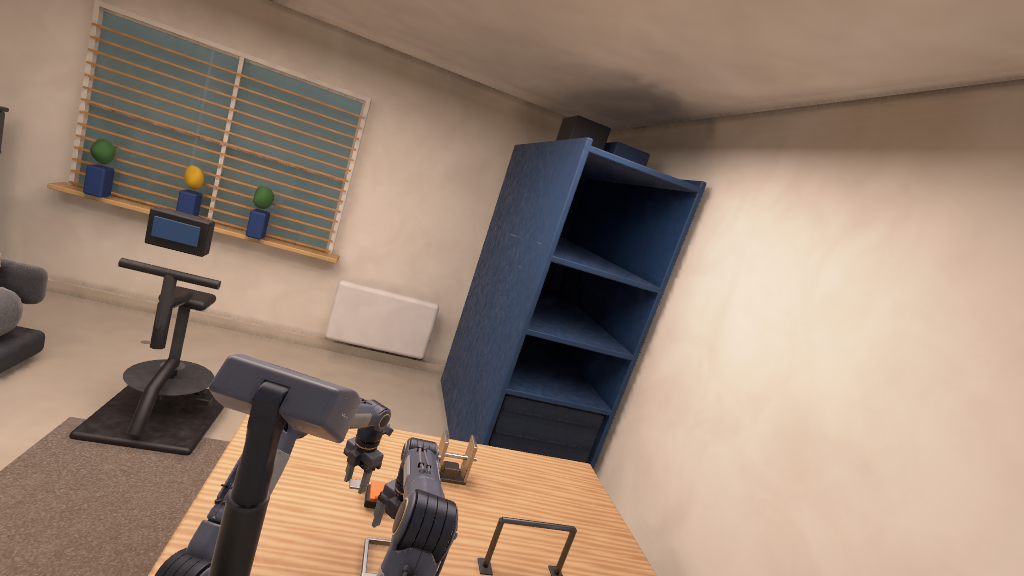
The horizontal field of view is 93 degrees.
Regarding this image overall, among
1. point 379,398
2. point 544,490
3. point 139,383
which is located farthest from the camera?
point 379,398

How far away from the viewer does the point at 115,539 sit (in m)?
2.007

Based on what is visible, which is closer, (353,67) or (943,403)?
(943,403)

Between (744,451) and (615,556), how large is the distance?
74.3cm

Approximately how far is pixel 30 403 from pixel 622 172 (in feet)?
11.552

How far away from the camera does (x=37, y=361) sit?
2959 millimetres

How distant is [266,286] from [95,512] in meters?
2.354

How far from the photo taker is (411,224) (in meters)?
4.328

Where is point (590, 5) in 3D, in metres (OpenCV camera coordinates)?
(0.311, -1.117, 1.917)

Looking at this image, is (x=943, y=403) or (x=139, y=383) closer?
(x=943, y=403)

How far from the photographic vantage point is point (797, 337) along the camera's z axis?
1940 millimetres

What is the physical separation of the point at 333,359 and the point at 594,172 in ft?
8.945

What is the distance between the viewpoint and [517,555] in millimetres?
1561

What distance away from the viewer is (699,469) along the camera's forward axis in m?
2.256

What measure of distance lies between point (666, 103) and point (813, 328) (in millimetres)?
1652

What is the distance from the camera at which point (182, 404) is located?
2.927m

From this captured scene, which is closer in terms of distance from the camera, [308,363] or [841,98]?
[841,98]

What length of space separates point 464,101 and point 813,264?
3.119 m

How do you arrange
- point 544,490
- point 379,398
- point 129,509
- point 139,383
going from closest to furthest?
point 544,490
point 129,509
point 139,383
point 379,398

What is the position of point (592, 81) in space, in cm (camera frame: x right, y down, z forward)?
(49.4, -126.6, 297.2)

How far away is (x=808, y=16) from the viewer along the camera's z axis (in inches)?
58.47

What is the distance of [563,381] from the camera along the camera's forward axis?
3.166 meters

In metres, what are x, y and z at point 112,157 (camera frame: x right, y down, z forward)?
(-2.937, -0.959, 3.563)
